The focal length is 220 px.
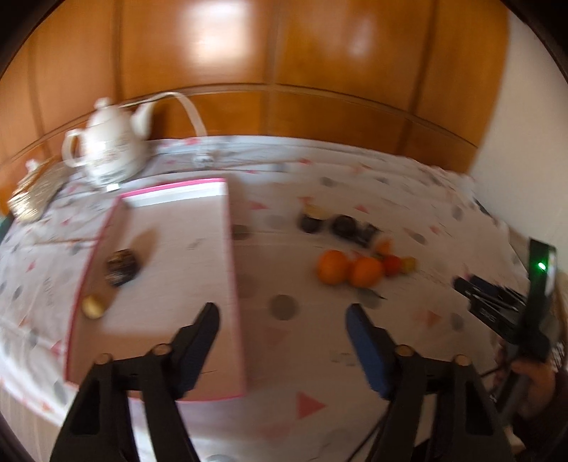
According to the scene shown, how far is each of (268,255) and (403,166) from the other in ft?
1.646

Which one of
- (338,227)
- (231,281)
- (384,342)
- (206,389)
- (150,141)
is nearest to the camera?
(384,342)

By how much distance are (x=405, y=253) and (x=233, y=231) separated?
10.20 inches

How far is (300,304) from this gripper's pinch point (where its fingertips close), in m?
0.099

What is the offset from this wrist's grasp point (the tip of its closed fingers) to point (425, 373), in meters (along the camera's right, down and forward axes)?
(0.051, 0.010, -0.075)

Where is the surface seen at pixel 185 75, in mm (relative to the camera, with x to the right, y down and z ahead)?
(-216, -382, 337)

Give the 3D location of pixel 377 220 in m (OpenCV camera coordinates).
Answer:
(0.163, -0.046, 0.348)

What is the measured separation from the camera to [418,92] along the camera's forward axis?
38.7cm

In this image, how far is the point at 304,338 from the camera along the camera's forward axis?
0.648 feet

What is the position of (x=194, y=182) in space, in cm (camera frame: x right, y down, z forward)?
(-13.7, -10.2, 31.1)

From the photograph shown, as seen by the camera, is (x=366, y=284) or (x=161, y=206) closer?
(x=366, y=284)

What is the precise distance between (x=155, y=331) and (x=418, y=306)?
12.04 inches

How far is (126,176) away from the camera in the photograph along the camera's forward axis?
0.351m

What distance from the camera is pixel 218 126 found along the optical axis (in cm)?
44.7

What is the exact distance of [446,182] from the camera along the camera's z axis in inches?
19.40

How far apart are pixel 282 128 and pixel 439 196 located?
1.394 ft

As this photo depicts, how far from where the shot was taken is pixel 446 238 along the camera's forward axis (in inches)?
13.46

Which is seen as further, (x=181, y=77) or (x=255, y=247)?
(x=181, y=77)

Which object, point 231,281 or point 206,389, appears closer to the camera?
point 206,389

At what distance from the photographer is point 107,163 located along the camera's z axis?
30.1 cm

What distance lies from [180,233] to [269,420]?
0.798ft

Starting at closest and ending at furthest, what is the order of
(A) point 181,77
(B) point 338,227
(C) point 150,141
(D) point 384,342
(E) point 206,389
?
(D) point 384,342
(E) point 206,389
(B) point 338,227
(A) point 181,77
(C) point 150,141

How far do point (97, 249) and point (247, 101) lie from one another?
0.425 metres

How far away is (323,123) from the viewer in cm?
46.8

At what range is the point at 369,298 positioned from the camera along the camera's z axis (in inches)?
9.33

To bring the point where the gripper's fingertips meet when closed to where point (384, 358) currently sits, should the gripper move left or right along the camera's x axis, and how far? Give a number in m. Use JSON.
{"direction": "right", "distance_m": 0.039}

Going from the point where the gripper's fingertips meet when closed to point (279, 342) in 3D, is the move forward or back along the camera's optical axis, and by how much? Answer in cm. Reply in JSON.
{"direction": "forward", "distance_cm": 6.2}
